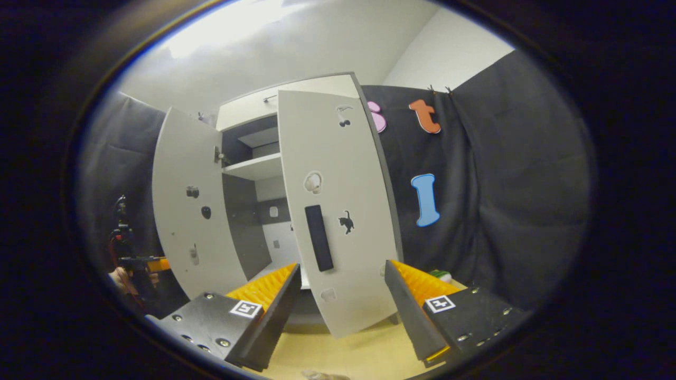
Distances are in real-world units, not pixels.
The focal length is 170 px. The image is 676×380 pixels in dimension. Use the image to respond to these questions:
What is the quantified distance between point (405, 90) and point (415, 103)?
0.144 m

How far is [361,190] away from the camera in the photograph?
0.426m

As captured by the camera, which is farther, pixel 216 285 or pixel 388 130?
pixel 388 130

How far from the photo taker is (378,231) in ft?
1.386

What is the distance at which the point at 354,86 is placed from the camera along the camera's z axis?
1.514 feet

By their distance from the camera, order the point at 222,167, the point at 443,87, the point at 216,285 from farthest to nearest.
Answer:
the point at 443,87 → the point at 222,167 → the point at 216,285

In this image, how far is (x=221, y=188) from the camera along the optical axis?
1.380 feet

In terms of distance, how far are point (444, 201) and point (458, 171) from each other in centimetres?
23.2

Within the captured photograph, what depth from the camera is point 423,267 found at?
31.75 inches

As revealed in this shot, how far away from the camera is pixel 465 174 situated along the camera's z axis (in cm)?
82.2

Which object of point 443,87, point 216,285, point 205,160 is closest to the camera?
point 216,285

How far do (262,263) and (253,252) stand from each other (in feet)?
0.294

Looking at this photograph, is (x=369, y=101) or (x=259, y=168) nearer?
(x=259, y=168)

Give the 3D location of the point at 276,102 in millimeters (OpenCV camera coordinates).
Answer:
(-203, -340, 450)

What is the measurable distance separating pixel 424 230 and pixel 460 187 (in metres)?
0.371

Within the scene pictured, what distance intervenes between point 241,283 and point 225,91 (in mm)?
2472

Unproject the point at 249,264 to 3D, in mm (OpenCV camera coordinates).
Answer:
(-313, 281, 487)

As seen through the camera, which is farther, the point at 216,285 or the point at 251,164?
the point at 251,164

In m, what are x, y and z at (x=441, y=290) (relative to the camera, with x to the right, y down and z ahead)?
(0.068, 0.073, 0.080)

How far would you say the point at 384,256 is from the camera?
0.420m

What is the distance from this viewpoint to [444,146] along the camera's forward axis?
84.6 centimetres

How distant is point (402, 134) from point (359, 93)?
0.463m

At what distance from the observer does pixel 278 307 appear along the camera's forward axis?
0.078 m
